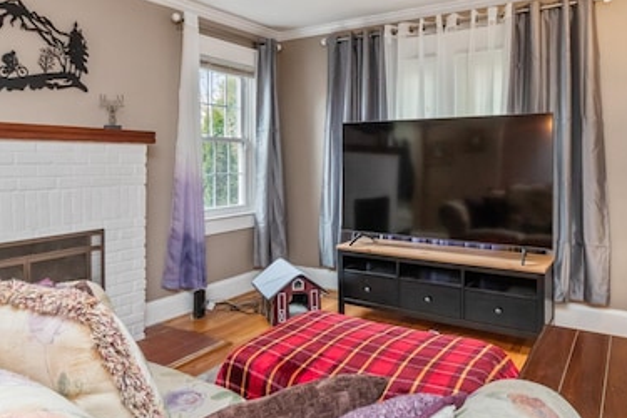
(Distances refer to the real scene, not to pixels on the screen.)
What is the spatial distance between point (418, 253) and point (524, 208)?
2.44 ft

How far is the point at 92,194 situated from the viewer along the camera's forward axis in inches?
119

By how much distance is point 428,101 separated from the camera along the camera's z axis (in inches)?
153

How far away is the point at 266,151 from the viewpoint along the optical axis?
4.39m

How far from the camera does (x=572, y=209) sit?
3.44 m

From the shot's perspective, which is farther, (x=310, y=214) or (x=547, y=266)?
(x=310, y=214)

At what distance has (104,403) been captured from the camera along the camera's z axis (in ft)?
2.87

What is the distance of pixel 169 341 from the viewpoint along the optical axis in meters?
3.22

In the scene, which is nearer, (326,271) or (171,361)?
(171,361)

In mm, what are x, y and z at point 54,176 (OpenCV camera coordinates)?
(-1489, -192, 2808)

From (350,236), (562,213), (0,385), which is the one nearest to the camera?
(0,385)

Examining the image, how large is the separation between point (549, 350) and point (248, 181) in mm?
3060

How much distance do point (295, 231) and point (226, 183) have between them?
0.82 metres

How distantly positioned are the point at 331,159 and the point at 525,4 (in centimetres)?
187

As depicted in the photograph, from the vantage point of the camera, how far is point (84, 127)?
9.82 feet

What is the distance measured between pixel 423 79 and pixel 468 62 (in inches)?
13.8

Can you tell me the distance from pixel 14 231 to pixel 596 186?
3506mm

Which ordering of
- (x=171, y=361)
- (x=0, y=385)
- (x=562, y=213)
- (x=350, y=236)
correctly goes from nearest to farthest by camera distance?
(x=0, y=385), (x=171, y=361), (x=562, y=213), (x=350, y=236)

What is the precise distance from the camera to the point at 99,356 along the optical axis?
874 millimetres

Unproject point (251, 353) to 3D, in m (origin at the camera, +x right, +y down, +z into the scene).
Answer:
(-0.26, 0.58, 2.09)

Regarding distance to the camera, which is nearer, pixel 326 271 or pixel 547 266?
pixel 547 266

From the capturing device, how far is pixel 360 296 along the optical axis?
12.3 ft

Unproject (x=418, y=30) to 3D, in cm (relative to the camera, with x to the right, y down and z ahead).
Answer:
(82, -140, 386)
